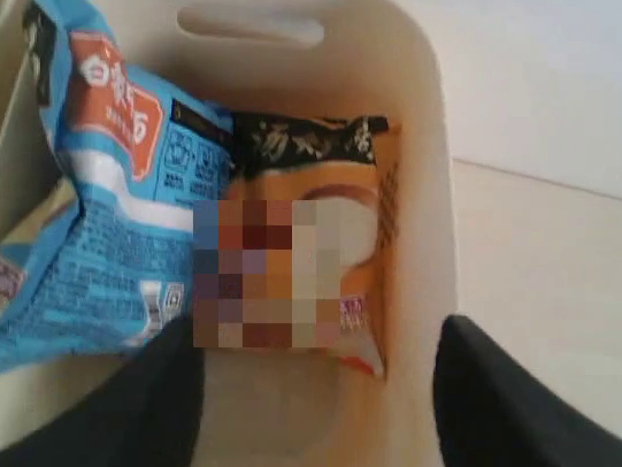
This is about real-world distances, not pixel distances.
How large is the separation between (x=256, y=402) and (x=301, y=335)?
75 millimetres

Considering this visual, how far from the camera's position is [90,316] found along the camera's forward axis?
203mm

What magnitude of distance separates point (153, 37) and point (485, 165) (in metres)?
0.235

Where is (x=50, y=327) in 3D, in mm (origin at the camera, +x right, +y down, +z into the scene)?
(-84, 30, 188)

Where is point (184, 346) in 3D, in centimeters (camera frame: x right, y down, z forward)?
(-2.2, 2.0, 10.2)

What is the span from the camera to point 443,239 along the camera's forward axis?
0.745 ft

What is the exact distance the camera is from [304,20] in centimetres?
28.0

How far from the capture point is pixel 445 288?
0.221m

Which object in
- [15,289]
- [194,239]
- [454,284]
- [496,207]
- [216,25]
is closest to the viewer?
[15,289]

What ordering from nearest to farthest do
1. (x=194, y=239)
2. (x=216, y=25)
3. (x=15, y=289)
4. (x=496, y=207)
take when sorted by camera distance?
(x=15, y=289) → (x=194, y=239) → (x=216, y=25) → (x=496, y=207)

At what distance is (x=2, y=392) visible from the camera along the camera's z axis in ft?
0.721

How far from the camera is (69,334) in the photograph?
0.200m

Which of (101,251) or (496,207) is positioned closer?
(101,251)

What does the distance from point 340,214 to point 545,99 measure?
0.134m

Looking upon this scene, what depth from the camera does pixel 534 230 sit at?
0.380 m

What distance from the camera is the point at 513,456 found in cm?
7.7

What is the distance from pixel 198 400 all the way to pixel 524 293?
0.300 metres

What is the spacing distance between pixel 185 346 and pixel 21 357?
0.112m

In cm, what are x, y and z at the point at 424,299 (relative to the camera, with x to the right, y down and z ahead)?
(4.8, 2.8, 23.8)

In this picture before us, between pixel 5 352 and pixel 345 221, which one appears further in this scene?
pixel 345 221

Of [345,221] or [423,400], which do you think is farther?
[345,221]

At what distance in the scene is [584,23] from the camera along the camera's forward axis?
0.807 feet

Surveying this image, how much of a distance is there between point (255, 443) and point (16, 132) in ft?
0.665
